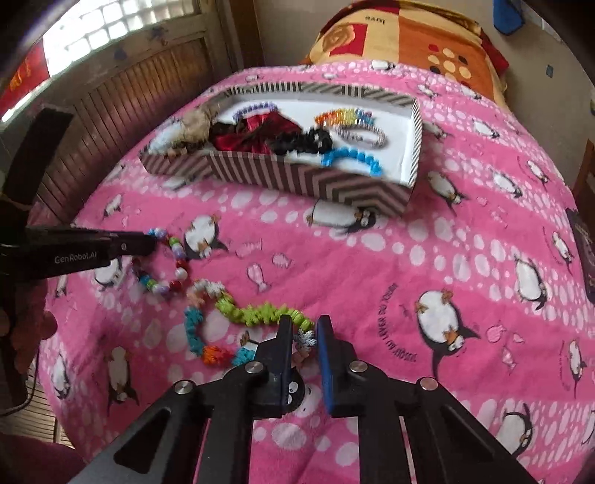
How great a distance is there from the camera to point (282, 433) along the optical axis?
0.101m

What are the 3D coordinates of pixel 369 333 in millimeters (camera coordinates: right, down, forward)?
(41, 41, 126)

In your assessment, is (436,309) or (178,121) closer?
(436,309)

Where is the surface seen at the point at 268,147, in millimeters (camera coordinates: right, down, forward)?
(-33, -121, 217)

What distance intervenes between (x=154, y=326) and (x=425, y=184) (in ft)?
0.858

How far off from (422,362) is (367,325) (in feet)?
0.138

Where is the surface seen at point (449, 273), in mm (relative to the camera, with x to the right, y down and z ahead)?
(107, 7, 140)

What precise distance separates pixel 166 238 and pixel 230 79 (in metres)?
0.493

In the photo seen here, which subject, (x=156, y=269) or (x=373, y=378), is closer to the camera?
(x=373, y=378)

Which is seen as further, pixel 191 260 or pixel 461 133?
pixel 461 133

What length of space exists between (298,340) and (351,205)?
4.39 inches

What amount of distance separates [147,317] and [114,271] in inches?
3.12

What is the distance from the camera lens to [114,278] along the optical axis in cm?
16.8

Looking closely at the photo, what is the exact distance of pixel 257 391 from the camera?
0.067 meters

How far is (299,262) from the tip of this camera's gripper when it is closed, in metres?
0.046

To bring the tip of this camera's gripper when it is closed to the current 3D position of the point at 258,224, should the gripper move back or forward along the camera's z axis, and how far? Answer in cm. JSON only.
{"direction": "forward", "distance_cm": 4.8}

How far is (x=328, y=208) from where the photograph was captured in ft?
0.586

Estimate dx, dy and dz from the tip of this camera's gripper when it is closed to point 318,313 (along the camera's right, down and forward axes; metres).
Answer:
(0.011, -0.007, 0.007)

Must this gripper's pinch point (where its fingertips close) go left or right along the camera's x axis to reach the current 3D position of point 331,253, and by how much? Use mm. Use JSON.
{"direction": "right", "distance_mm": 21}

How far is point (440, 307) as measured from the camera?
12.8 centimetres

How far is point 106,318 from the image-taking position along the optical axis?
0.147 m

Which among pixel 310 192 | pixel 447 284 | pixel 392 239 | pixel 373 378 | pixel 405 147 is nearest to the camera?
pixel 373 378

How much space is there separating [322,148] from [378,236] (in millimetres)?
106

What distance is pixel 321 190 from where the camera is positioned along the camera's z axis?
6.84 inches

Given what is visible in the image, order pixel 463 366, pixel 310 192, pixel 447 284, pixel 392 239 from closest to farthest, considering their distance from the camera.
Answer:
pixel 463 366, pixel 447 284, pixel 392 239, pixel 310 192

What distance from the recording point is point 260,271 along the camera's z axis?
0.508 ft

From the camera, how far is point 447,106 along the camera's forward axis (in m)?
0.262
